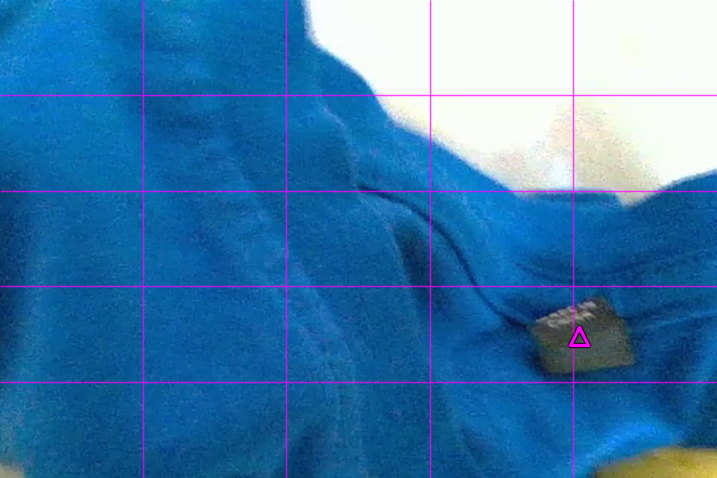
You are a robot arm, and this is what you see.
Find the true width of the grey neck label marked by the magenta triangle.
roughly 1.8 cm
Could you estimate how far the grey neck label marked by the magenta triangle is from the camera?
roughly 11.1 cm
